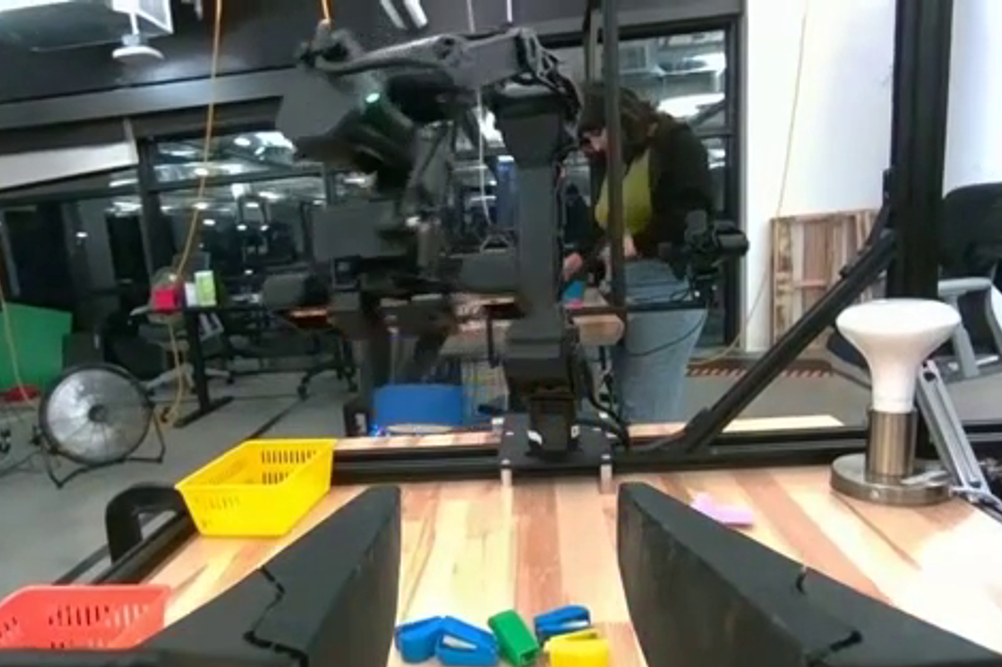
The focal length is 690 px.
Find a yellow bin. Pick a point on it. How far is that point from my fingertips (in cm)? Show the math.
Where the fingertips would meet: at (514, 510), depth ≈ 11.0 cm
Yellow bin: at (229, 493), depth ≈ 66.1 cm
Forward = object depth - fingertip depth = 66.1 - 11.0 = 55.1 cm
Right of the fingertips ≈ -22.2 cm
Down from the fingertips ≈ 8.0 cm
Straight-line distance = √(forward² + right² + down²) = √(55.1² + (-22.2)² + 8.0²) = 59.9 cm
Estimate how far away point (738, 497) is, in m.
0.663
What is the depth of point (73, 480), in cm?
366.7
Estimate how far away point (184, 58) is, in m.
4.639
